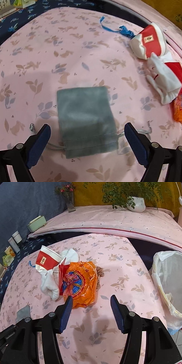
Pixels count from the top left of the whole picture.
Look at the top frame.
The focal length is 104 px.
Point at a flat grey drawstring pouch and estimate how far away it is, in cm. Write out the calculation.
Location: (86, 124)
Endpoints: (58, 125), (113, 116)
Size in the image = √((113 - 58)² + (125 - 116)²) = 56 px
Actual size ≈ 7.5 cm
Distance = focal length × actual size / size in the image = 104 × 7.5 / 56 = 13.9 cm
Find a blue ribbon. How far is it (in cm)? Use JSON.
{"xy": [123, 30], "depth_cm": 22.5}
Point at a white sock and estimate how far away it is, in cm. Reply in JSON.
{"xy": [163, 84], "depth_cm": 14.4}
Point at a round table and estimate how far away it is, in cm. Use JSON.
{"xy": [21, 80], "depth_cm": 15.4}
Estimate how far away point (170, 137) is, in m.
0.138
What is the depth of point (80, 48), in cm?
19.8
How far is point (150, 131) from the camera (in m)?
0.141
